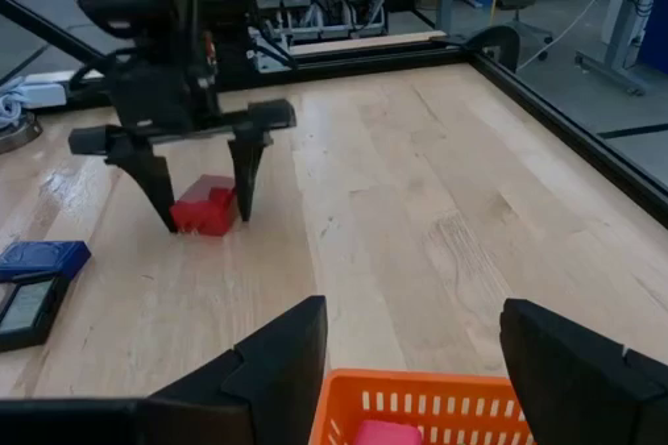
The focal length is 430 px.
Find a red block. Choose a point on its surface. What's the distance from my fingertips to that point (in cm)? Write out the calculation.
Where the fingertips would meet: at (412, 312), depth ≈ 10.9 cm
Red block: at (203, 211), depth ≈ 36.5 cm
Ahead = object depth - fingertip depth = 36.5 - 10.9 = 25.6 cm
Right of the fingertips ≈ -15.4 cm
Down from the fingertips ≈ -4.3 cm
Distance = √(ahead² + right² + down²) = √(25.6² + (-15.4)² + (-4.3)²) = 30.2 cm
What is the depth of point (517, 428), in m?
0.207
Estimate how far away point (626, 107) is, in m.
2.474
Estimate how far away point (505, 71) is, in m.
0.615
